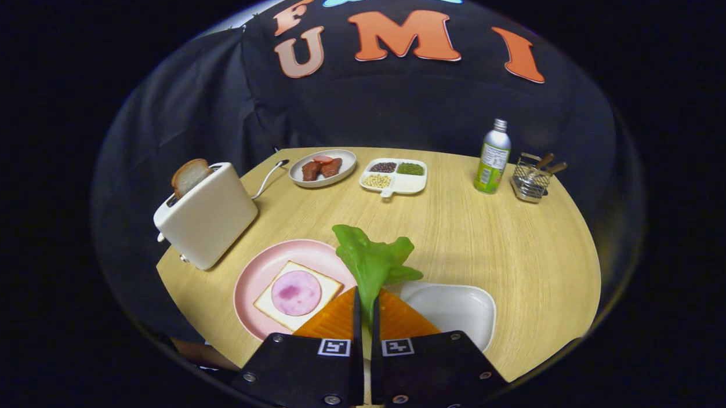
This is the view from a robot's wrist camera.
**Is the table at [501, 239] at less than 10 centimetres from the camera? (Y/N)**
N

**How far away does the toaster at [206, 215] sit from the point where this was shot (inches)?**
Approximately 10.7 inches

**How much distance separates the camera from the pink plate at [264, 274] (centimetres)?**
Approximately 26.3 centimetres

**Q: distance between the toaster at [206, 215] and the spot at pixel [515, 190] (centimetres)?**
Approximately 67.8 centimetres

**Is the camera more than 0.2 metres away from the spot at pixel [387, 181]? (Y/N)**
Y

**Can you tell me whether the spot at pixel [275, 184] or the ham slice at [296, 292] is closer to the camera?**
The ham slice at [296, 292]

